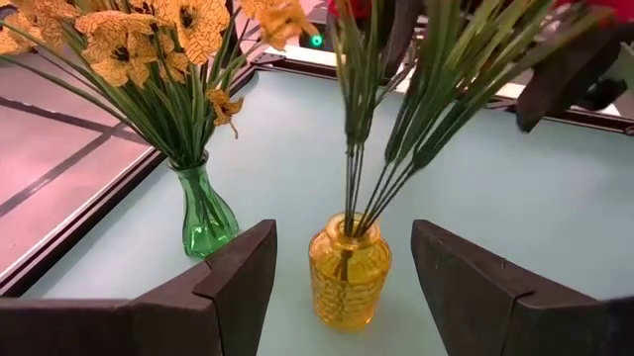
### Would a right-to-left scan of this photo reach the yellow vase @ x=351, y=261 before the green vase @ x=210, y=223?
yes

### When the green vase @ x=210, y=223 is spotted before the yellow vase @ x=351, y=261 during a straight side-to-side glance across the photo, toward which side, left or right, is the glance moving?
right

